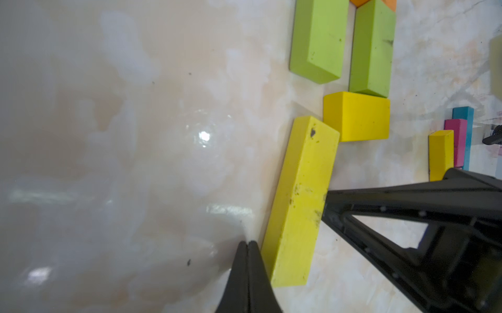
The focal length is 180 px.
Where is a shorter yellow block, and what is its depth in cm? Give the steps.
Pixel: (355, 116)
Edges: (356, 93), (356, 140)
Span in pixels = 140 - 93 = 47 px
Physical span ≈ 3.0 cm
Depth = focal length × physical span / span in pixels = 180 × 3.0 / 47 = 11.5 cm
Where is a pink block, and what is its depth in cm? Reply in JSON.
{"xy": [456, 140], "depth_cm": 23.3}
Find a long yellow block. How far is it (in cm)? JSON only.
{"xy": [299, 200], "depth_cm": 9.4}
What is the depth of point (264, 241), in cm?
9.9
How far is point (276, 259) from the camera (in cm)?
8.9
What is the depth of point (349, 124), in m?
0.114
